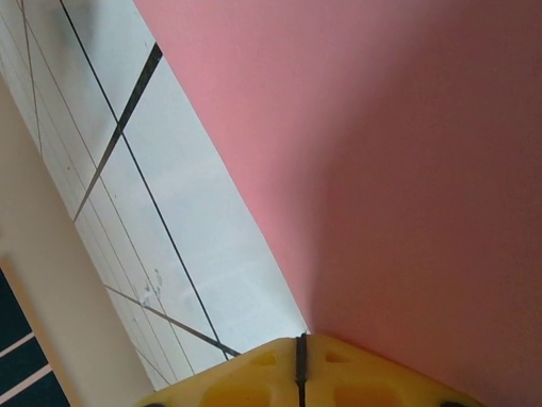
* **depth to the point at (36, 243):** 0.63 m
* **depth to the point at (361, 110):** 0.06 m
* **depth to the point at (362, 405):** 0.07 m
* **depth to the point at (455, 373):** 0.07 m
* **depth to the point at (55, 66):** 0.24 m
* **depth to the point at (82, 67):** 0.18 m
